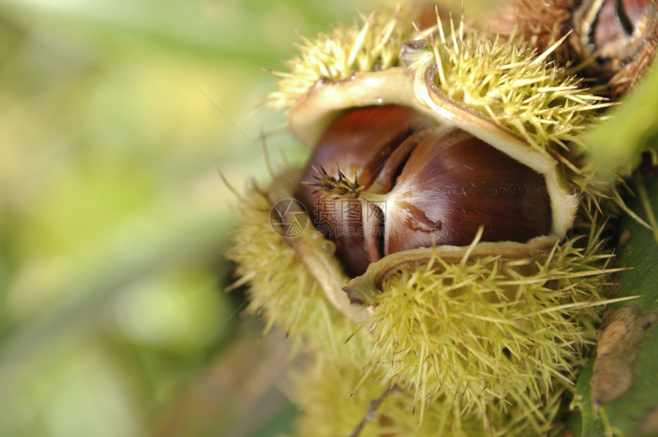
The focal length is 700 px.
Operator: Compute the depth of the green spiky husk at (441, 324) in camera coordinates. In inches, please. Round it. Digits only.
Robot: 5
